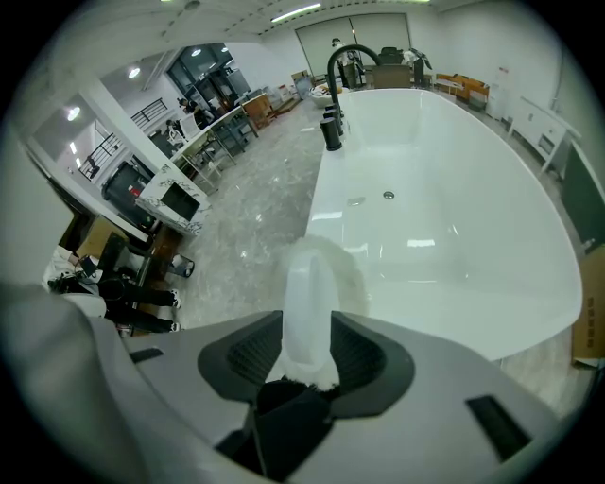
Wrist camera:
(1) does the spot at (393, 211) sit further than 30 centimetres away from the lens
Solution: Yes
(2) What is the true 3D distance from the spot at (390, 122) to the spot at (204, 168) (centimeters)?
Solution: Around 256.4 centimetres
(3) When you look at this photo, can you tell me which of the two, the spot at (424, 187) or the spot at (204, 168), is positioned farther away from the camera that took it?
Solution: The spot at (204, 168)
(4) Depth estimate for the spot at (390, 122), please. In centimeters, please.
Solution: Around 78.4 centimetres
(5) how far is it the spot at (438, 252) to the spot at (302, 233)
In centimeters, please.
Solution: Around 77.2 centimetres
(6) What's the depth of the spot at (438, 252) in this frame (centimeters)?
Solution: Around 50.6 centimetres
